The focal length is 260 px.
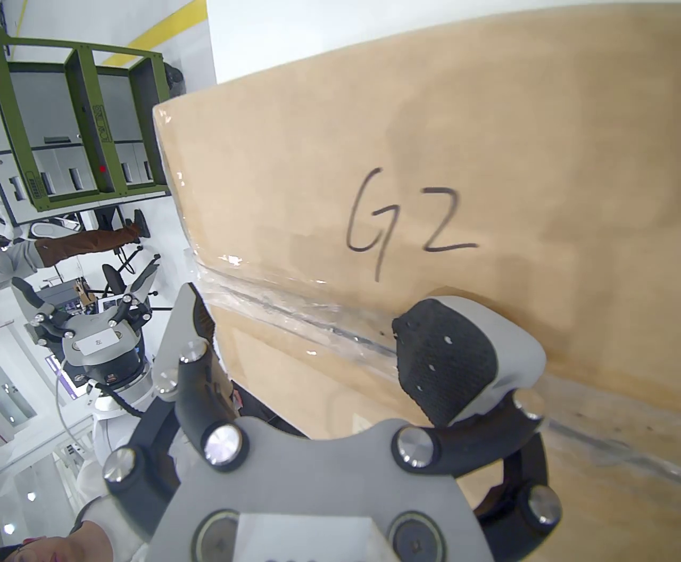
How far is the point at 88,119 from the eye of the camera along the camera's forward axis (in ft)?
3.62

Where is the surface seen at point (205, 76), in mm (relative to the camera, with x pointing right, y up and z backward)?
(-585, 950, -1186)

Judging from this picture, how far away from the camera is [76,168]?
4.172 feet

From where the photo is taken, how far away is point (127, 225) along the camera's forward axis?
251.6 cm

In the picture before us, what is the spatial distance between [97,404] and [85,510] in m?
0.72

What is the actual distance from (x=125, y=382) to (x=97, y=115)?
1321 millimetres

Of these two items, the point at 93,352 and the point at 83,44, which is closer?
the point at 93,352

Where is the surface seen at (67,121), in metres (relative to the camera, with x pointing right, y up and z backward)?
(-1.279, 0.752, -1.163)

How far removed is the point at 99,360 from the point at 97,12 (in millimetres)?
2728

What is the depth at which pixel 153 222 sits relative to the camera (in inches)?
88.26

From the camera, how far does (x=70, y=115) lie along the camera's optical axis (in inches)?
45.57

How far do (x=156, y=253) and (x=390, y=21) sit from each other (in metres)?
2.85

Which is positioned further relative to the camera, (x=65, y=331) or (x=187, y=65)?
(x=187, y=65)

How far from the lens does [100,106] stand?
3.366 feet

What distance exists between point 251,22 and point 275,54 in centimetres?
4.9

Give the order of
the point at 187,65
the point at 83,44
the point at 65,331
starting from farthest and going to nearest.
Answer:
the point at 187,65
the point at 83,44
the point at 65,331

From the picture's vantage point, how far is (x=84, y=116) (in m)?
1.13

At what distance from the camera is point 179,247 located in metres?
2.09

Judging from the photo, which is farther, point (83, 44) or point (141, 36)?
point (141, 36)

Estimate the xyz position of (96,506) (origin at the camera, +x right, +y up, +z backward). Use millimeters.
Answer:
(-629, -643, -626)

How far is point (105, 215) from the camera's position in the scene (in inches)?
96.64

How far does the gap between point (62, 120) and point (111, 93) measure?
11.10 inches

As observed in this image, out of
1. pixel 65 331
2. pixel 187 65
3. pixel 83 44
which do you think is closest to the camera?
pixel 65 331
